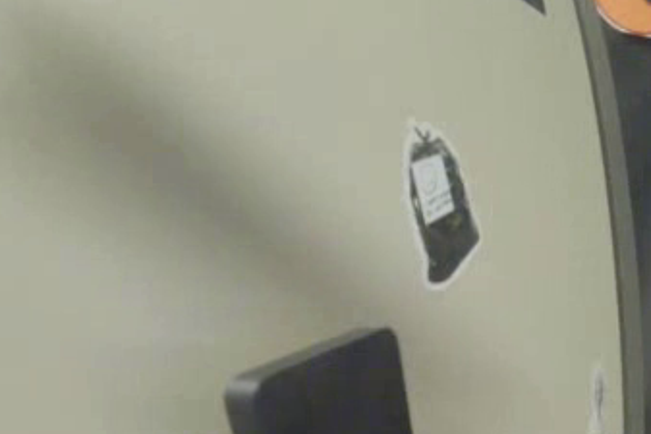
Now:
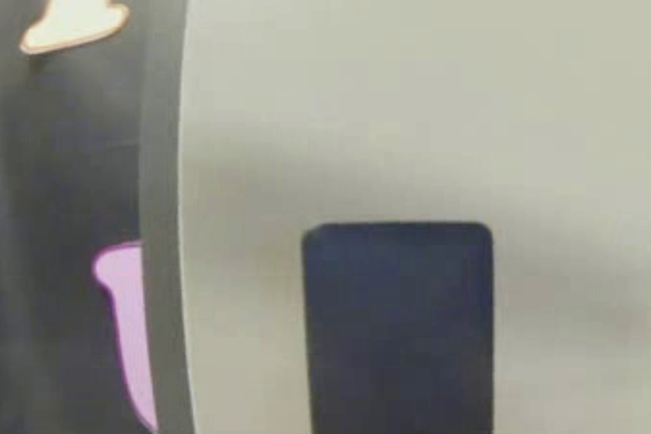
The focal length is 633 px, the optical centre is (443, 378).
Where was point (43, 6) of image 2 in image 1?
out of view
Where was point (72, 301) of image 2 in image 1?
out of view
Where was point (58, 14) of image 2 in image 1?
out of view
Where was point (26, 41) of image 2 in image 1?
out of view
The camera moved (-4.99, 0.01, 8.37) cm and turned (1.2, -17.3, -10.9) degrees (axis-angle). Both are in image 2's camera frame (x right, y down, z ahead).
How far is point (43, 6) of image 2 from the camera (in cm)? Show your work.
Match in image 1: out of view, so can't triangulate
Estimated depth ≈ 55.3 cm
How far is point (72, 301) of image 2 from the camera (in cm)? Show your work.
Match in image 1: out of view, so can't triangulate
Estimated depth ≈ 62.0 cm
